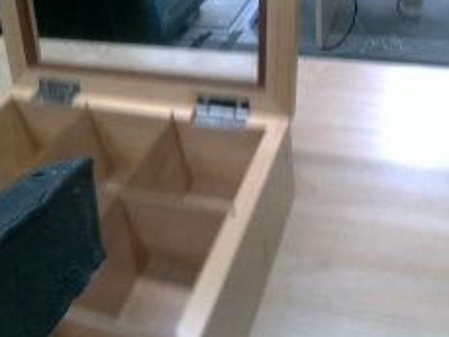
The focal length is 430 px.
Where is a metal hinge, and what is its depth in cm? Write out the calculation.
Pixel: (222, 112)
Opposite edges: (195, 110), (248, 114)
Apparent size = sqrt((248 - 195)^2 + (114 - 110)^2) = 53 px
Real size ≈ 3.8 cm
Depth = focal length * real size / apparent size = 430 * 3.8 / 53 = 30.8 cm
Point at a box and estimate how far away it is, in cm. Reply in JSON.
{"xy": [181, 130], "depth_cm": 29.7}
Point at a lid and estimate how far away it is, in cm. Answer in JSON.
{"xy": [151, 73], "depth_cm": 30.3}
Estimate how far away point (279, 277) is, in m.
0.275
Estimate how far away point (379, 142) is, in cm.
36.0
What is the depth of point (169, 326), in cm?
25.4
